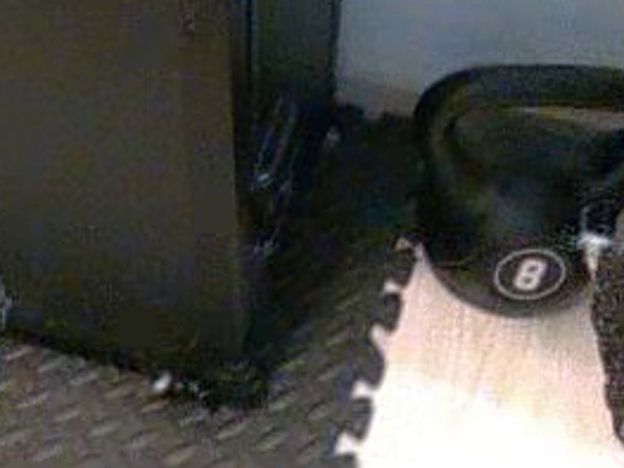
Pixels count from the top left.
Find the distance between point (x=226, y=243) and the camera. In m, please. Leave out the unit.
0.687

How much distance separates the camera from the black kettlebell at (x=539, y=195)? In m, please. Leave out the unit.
0.910

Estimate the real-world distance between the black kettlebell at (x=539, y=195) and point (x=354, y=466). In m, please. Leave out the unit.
0.295

